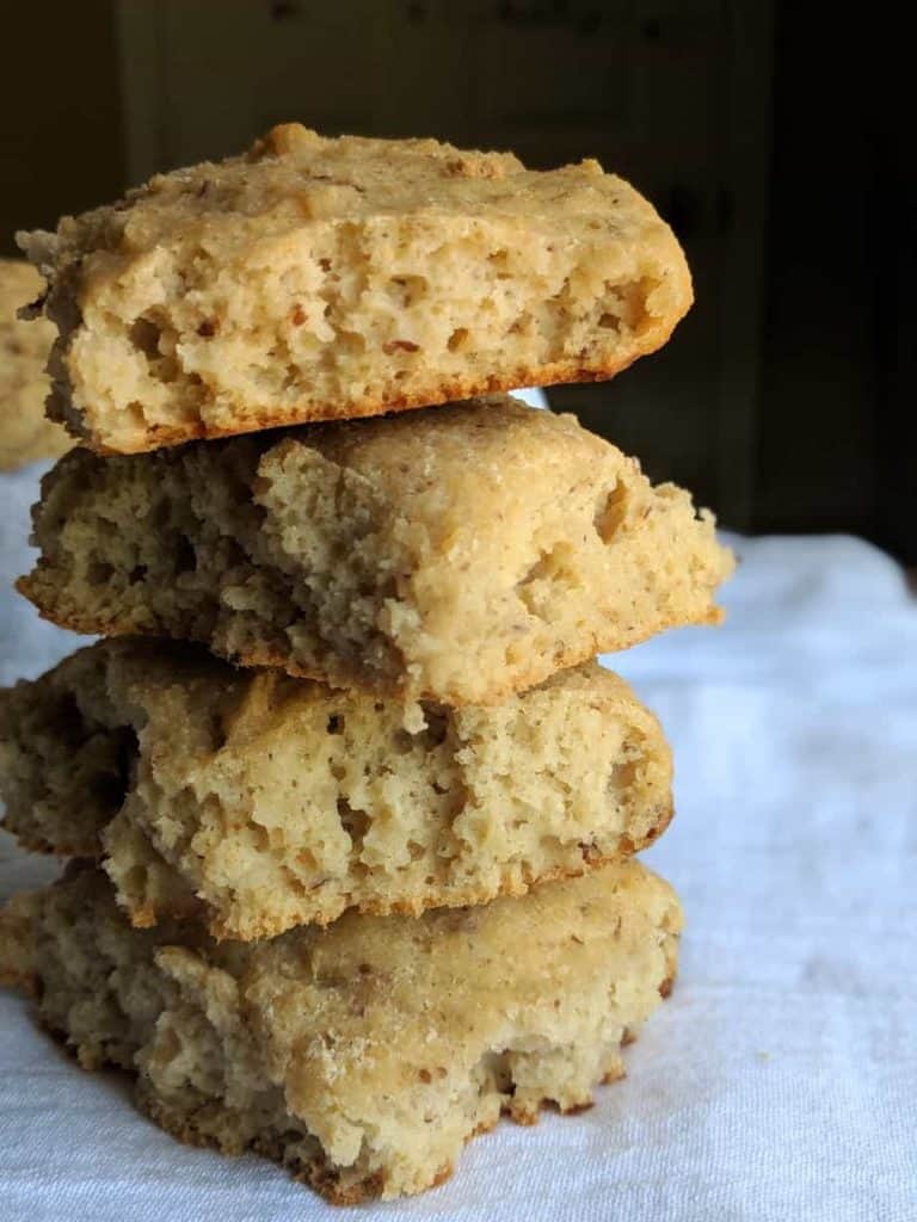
**Question:** Has the baked bread at (x=382, y=548) got more than 0.61 m of space between it and the camera?
(A) Yes (B) No
**Answer:** (B) No

**Question:** What is the distance between the camera and the surface at (x=519, y=753)?
(A) 0.291 m (B) 0.207 m
**Answer:** (A) 0.291 m

**Question:** How much distance separates the camera from the surface at (x=640, y=576)?
(A) 0.092 m (B) 0.165 m (C) 0.298 m (D) 0.537 m
**Answer:** (C) 0.298 m

**Question:** Given 0.4 m, is the surface at (x=252, y=711) nearer the camera than that?
(A) No (B) Yes
**Answer:** (B) Yes

**Question:** Work out how far the surface at (x=519, y=753) is from the baked bread at (x=382, y=548).
(A) 0.038 m (B) 0.026 m (C) 0.018 m
**Answer:** (A) 0.038 m

**Question:** Give an estimate of the distance between the surface at (x=580, y=224) and the surface at (x=252, y=711).
(A) 0.053 m (B) 0.078 m (C) 0.036 m (D) 0.115 m
**Answer:** (B) 0.078 m

**Question:** From the camera's point of view, is the surface at (x=580, y=224) more than 0.7 m away?
(A) Yes (B) No
**Answer:** (B) No

